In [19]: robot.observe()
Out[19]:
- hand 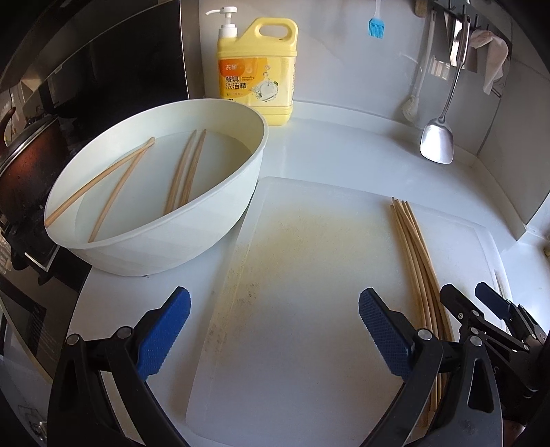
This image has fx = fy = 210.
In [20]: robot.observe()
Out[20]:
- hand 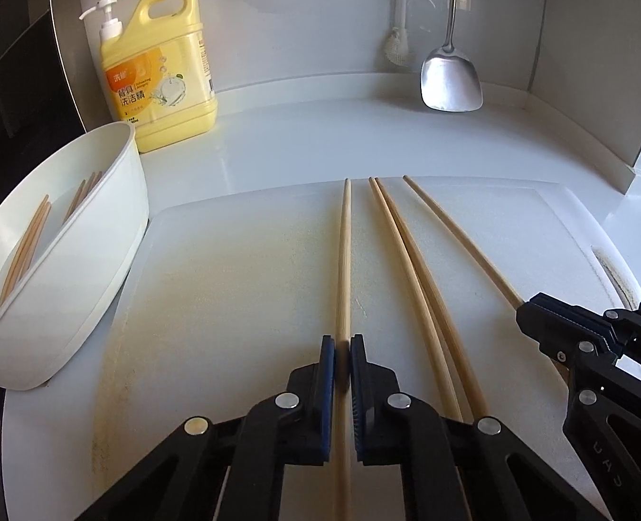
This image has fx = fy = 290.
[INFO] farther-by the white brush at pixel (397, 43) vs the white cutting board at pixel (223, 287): 0.163 metres
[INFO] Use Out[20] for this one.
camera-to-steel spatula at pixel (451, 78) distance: 0.304 metres
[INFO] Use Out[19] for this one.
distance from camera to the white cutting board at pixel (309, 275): 0.173 metres
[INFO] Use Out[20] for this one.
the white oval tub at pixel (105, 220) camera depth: 0.144 metres
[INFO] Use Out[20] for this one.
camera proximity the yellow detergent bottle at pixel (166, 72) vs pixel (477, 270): Pixel (477, 270)
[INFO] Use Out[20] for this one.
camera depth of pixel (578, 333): 0.082 metres
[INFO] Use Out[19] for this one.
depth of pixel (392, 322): 0.074 metres
